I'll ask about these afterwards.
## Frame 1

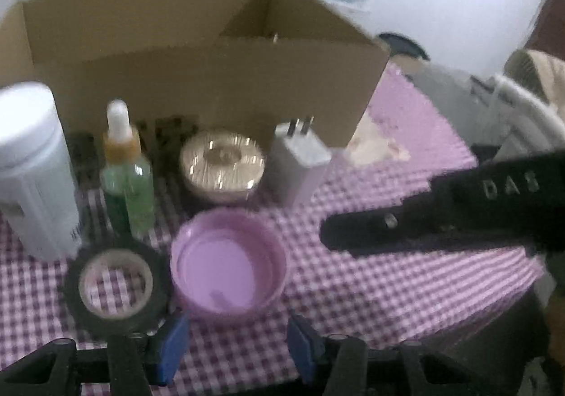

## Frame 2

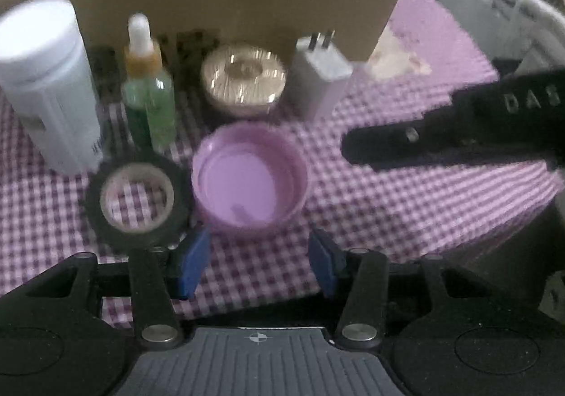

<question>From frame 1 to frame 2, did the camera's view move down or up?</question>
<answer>down</answer>
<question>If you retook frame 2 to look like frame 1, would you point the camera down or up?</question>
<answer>up</answer>
